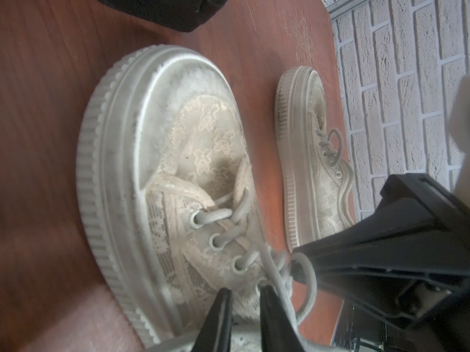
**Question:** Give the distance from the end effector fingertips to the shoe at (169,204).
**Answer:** 55 mm.

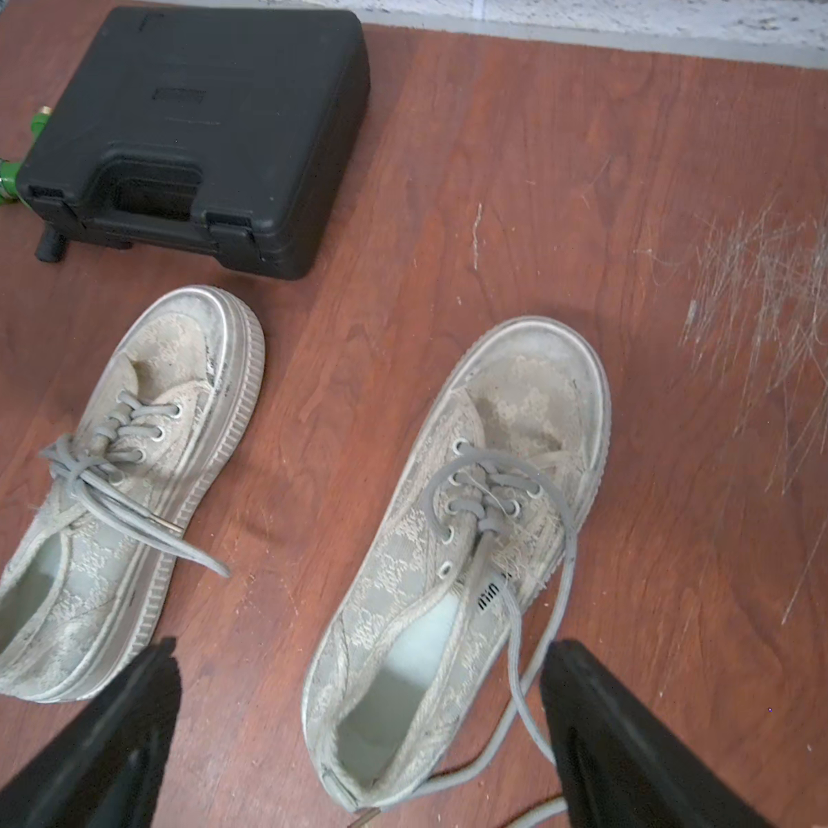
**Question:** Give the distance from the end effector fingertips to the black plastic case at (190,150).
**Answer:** 330 mm.

